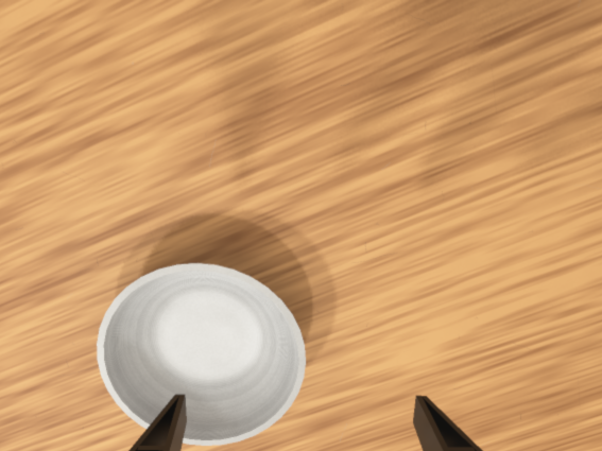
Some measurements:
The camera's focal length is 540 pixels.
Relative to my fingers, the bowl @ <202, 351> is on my left.
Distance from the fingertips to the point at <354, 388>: 11.1 centimetres.
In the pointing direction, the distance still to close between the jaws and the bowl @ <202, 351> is 8.9 centimetres.
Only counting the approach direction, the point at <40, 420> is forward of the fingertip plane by 9.5 centimetres.
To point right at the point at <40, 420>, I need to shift 12.8 centimetres left and 7.6 centimetres down.
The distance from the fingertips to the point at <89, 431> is 16.2 centimetres.
